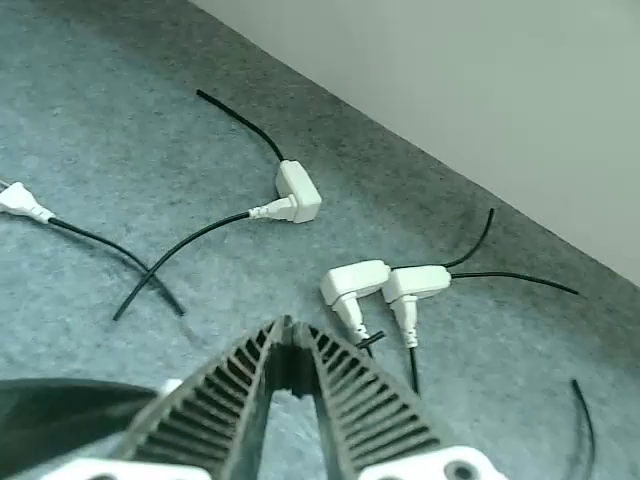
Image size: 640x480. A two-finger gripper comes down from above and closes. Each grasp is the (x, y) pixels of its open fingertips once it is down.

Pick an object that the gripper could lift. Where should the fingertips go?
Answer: [[335, 263], [373, 367]]

